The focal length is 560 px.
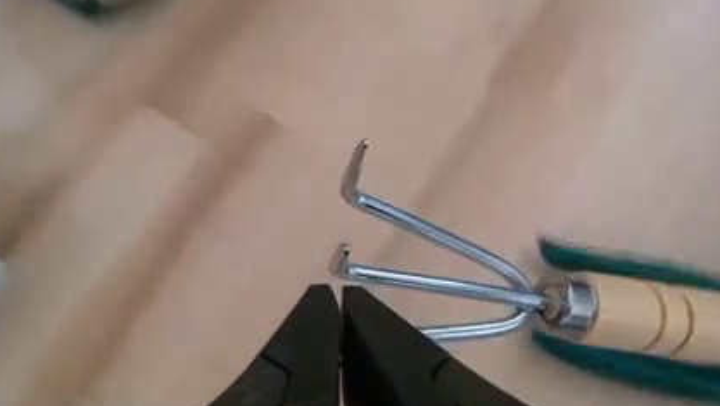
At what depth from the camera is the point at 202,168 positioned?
0.244m

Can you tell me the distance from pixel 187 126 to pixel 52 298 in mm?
96

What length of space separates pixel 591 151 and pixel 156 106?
0.193m

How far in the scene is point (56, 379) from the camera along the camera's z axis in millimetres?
212

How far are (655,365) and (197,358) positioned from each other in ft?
0.567

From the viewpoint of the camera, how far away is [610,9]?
273 mm

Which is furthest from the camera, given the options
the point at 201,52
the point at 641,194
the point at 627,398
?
the point at 201,52

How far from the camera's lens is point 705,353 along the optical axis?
0.144 meters

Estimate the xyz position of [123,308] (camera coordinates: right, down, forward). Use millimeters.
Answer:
(-99, 44, 223)

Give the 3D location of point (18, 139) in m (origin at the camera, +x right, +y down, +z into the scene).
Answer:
(-0.163, -0.031, 0.248)

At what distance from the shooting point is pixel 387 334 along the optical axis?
0.271ft

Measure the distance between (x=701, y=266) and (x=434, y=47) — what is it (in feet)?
0.463

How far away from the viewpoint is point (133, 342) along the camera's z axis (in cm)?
21.8

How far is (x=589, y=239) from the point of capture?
0.775ft

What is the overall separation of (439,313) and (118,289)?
133mm

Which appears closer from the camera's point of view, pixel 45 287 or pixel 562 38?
pixel 45 287

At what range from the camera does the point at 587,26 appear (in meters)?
0.270

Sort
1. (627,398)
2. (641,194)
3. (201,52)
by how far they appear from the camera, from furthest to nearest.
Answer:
1. (201,52)
2. (641,194)
3. (627,398)

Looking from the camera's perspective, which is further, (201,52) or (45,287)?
(201,52)

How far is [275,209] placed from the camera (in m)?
0.238

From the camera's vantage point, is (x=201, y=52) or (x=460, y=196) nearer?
(x=460, y=196)

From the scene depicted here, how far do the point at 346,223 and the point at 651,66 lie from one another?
151 mm

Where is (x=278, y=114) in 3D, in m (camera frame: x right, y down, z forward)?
(-0.038, -0.040, 0.253)
